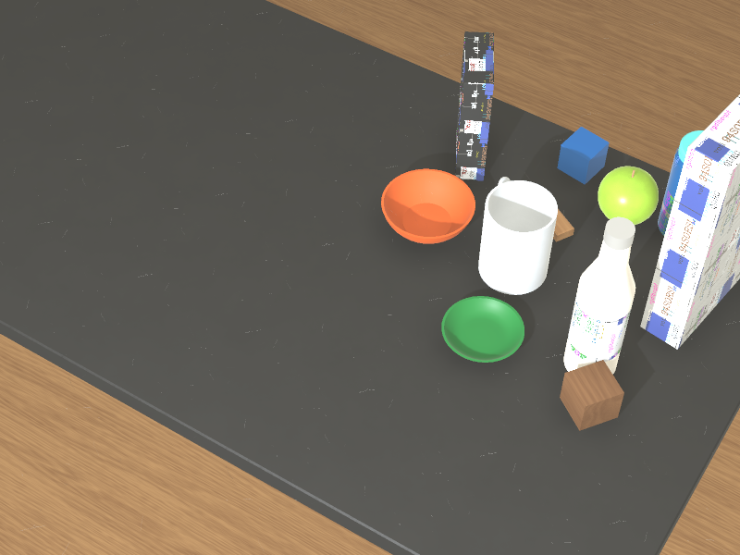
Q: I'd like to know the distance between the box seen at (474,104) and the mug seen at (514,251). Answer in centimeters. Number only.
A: 20
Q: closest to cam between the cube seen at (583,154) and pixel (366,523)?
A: pixel (366,523)
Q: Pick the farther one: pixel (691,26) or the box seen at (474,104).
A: pixel (691,26)
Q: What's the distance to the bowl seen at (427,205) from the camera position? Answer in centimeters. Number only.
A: 174
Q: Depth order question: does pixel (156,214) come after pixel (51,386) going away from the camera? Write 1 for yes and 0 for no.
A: 0
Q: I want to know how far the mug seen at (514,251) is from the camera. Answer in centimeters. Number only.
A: 159
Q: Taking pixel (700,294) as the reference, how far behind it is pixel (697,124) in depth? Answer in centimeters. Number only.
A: 158
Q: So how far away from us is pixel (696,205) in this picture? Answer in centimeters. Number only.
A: 144
